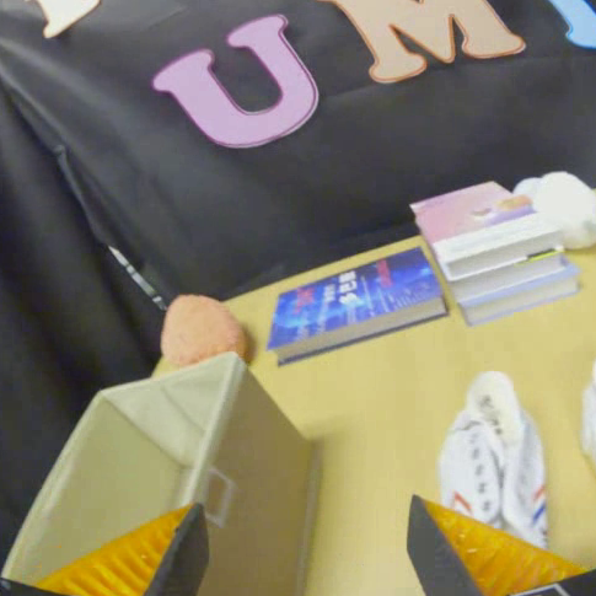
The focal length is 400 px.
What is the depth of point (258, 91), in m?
0.643
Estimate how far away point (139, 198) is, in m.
0.816
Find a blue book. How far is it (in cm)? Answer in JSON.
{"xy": [353, 301], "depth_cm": 57.9}
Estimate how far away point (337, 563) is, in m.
0.306
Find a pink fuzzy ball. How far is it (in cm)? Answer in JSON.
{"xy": [203, 328], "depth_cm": 62.2}
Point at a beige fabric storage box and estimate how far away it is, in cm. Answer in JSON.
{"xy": [199, 490], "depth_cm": 23.5}
